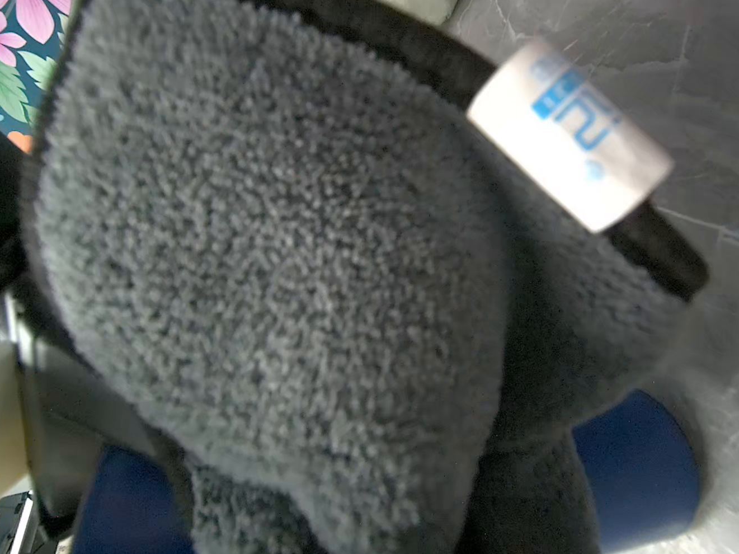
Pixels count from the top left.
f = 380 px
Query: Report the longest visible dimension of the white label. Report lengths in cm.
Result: 3
